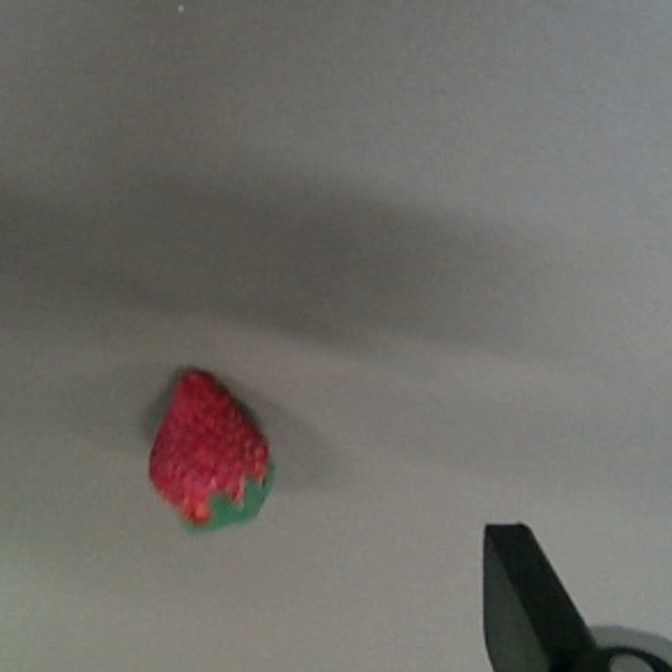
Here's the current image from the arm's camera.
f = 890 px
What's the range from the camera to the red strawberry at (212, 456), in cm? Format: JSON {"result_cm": 22.4}
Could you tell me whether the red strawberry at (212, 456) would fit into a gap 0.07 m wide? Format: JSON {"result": true}
